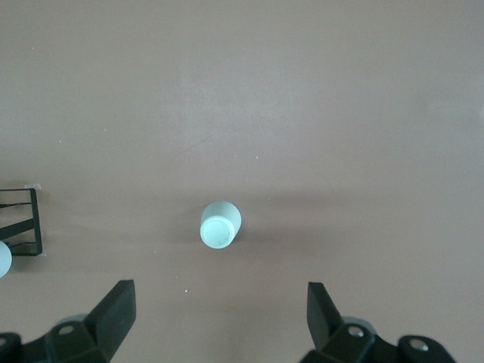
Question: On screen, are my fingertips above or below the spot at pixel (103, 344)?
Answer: Above

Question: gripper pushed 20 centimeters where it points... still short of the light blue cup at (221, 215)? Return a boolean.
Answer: True

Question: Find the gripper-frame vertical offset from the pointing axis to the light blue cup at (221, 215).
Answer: 3.0 centimeters down

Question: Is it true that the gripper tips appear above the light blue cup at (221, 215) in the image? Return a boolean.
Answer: False

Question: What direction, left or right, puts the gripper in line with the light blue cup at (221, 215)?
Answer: left

